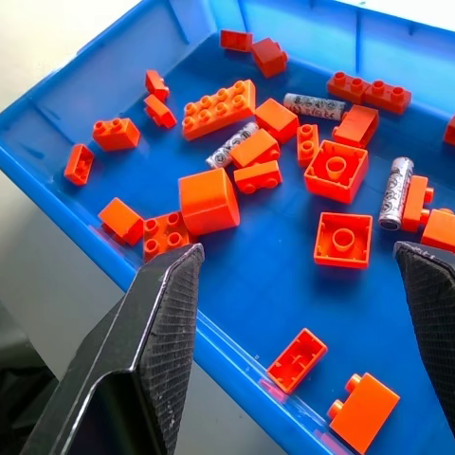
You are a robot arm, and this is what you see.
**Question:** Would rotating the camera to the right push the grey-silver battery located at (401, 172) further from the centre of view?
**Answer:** no

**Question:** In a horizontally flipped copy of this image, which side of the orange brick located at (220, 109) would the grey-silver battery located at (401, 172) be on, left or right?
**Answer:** left

